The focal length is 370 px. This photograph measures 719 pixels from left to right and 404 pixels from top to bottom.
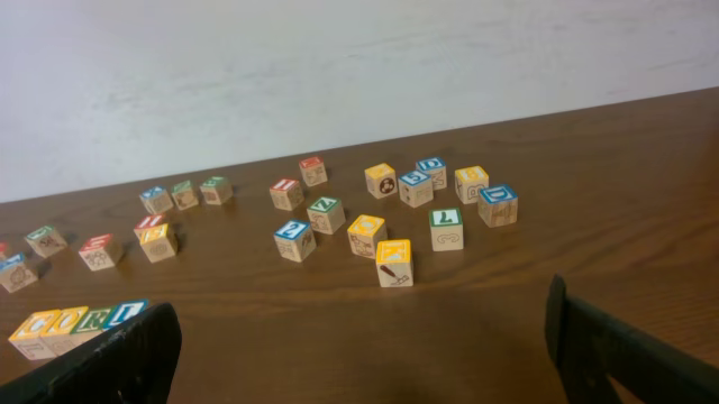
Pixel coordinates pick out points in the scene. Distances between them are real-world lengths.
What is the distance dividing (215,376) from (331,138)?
417 mm

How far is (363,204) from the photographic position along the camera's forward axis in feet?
1.506

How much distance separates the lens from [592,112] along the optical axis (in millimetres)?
568

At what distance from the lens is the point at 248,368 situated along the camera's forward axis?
0.941 ft

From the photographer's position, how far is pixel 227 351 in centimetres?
30.5

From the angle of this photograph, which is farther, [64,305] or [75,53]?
[75,53]

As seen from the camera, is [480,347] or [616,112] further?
[616,112]

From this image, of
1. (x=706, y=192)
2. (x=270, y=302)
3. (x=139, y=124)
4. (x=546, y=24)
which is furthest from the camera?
(x=139, y=124)

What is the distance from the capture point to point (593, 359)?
3.05 inches

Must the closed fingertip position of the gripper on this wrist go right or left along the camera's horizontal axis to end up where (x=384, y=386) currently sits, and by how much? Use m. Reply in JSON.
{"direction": "right", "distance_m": 0.020}

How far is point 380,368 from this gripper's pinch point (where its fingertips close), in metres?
0.193

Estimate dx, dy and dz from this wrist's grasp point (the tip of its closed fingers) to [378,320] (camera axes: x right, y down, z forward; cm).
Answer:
(1.9, 6.5, 20.8)

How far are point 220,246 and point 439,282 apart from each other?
0.865 feet

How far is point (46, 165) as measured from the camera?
2.123 ft

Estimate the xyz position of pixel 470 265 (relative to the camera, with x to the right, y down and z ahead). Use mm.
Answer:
(106, 60, 337)

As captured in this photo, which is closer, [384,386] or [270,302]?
[384,386]

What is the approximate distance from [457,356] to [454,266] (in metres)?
0.095

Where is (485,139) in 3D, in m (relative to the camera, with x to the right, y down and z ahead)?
(0.198, -0.092, 0.554)

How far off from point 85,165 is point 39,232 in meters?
0.201

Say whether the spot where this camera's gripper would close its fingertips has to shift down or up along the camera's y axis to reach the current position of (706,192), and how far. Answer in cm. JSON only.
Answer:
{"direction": "up", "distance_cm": 4.3}

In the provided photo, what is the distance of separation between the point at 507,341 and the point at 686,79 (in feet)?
1.908

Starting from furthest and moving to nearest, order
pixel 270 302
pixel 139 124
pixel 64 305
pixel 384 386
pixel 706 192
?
pixel 139 124
pixel 64 305
pixel 706 192
pixel 270 302
pixel 384 386

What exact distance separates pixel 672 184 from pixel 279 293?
428mm

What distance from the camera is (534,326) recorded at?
272mm

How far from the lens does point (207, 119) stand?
60.0cm

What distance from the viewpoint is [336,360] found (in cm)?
27.8

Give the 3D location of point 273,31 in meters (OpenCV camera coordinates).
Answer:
(-0.120, -0.246, 0.531)
